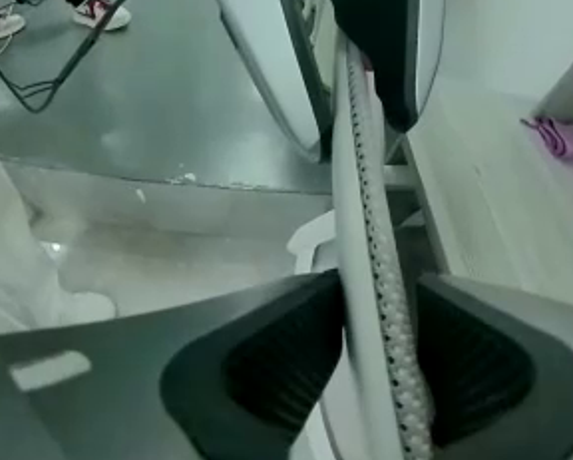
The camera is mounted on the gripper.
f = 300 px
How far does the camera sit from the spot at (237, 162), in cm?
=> Its depth is about 87.6 cm.
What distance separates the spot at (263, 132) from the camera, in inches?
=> 36.3 in from the camera.
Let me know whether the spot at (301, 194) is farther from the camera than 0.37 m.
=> yes
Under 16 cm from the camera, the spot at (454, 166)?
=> no
